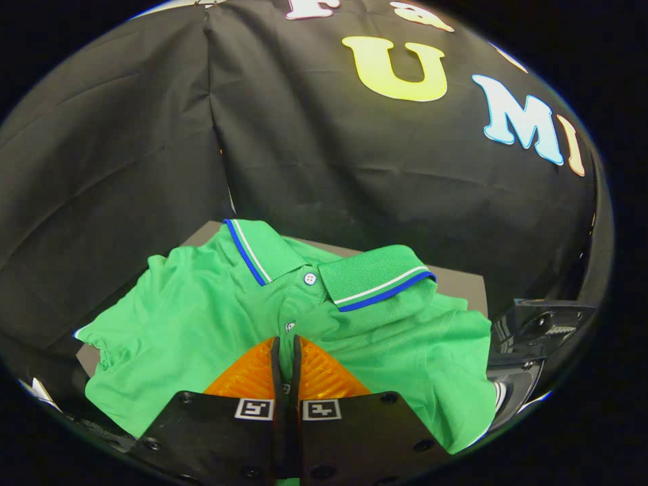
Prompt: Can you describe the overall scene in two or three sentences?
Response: A green garment with a striped collar is spread out on a flat surface, and a black gripper with orange fingers reaches in over it from the bottom of the view. Behind it hangs dark cloth decorated with large colored letters, including a yellow U and a light blue M.

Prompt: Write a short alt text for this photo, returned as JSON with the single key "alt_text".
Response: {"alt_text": "A gripper with orange fingers reaching over a green polo shirt, with a black cloth backdrop and colorful letters behind it"}

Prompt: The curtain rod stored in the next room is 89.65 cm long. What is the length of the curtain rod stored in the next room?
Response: 89.65 cm

Prompt: In three-dimensional space, how far apart are the surface at (460, 366) and the green polo shirt located at (205, 325)?
Response: Approx. 199 millimetres.

Prompt: What depth does the camera see the surface at (460, 366) at?
Response: Approx. 114 millimetres.

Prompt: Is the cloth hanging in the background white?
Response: No, the cloth in the background is black.

Prompt: Quick one: the surface at (268, 206) or the green polo shirt located at (205, 325), which is farther out from the camera?
Response: The surface at (268, 206).

